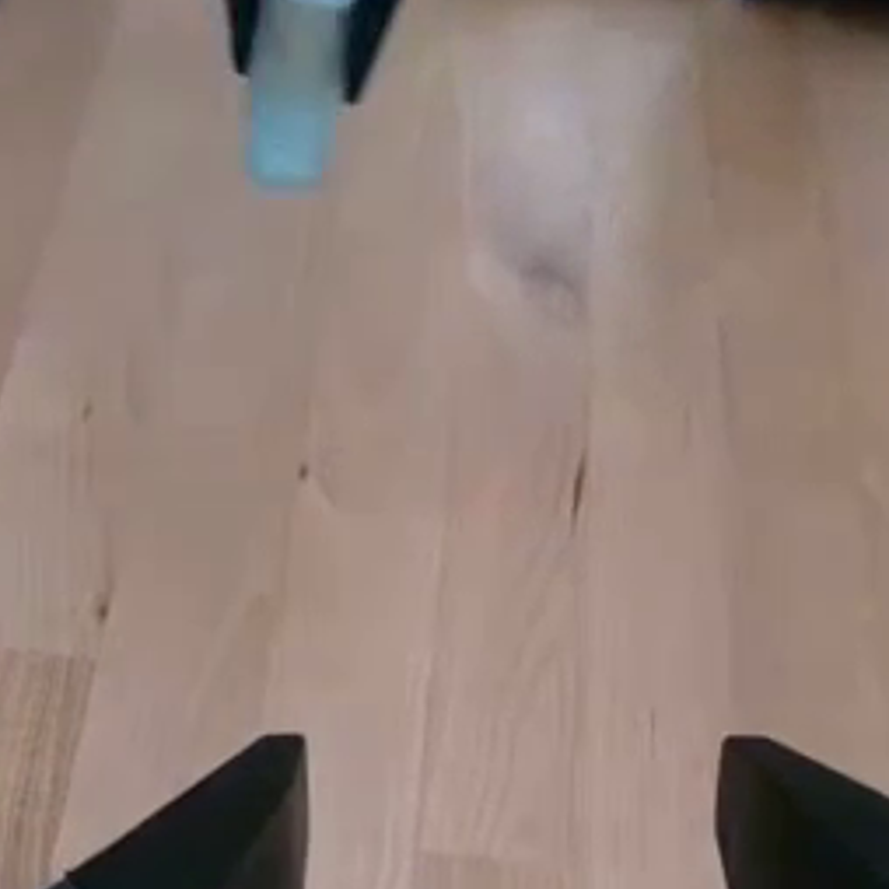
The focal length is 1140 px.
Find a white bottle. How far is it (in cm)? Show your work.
Location: (278, 57)
Edges: (248, 72), (341, 86)
Size in the image = √((341 − 248)² + (86 − 72)²) = 94 px
Real size ≈ 2.4 cm
Distance from the camera = focal length × real size / size in the image = 1140 × 2.4 / 94 = 29.1 cm
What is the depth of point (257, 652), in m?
0.33
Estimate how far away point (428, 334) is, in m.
0.39
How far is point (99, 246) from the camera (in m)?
0.39
